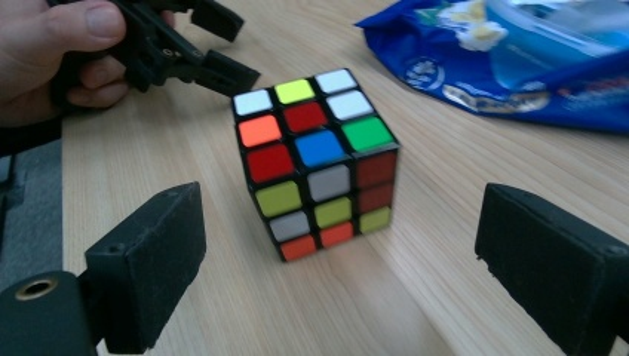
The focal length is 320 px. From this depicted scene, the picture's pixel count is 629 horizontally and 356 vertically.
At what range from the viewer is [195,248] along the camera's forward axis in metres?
0.088

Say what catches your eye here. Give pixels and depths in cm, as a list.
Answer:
- cube (315, 159): 11.7 cm

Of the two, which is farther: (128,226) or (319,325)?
(319,325)

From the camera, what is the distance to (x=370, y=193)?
13.4 centimetres

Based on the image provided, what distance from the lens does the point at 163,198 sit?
8.1 cm

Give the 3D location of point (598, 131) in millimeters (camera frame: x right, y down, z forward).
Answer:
(160, -26, 180)

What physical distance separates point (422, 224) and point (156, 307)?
0.122 metres

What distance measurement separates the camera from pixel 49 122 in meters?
0.241

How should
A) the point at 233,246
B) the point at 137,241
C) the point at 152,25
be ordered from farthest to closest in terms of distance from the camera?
1. the point at 152,25
2. the point at 233,246
3. the point at 137,241

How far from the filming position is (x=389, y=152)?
120 millimetres

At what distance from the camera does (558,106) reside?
6.97 inches

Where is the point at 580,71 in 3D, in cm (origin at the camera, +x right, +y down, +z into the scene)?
(13.9, -5.5, 16.7)

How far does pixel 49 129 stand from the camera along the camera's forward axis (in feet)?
0.799

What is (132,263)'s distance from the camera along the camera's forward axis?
0.198ft

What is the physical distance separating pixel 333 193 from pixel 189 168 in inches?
4.31

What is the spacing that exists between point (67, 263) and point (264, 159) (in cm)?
12.5

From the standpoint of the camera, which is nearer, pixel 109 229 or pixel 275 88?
pixel 275 88

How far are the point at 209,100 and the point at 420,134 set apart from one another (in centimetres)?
15.2
